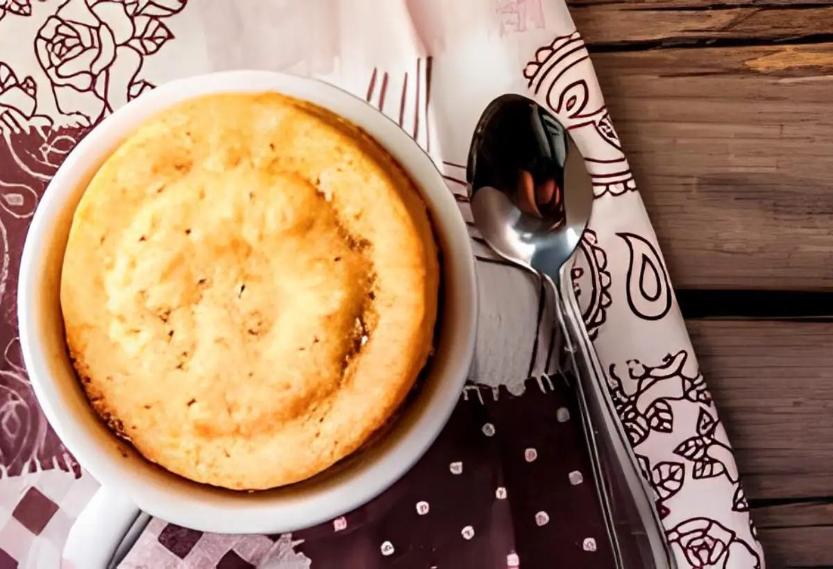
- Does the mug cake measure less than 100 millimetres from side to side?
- yep
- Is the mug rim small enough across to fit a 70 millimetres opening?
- nope
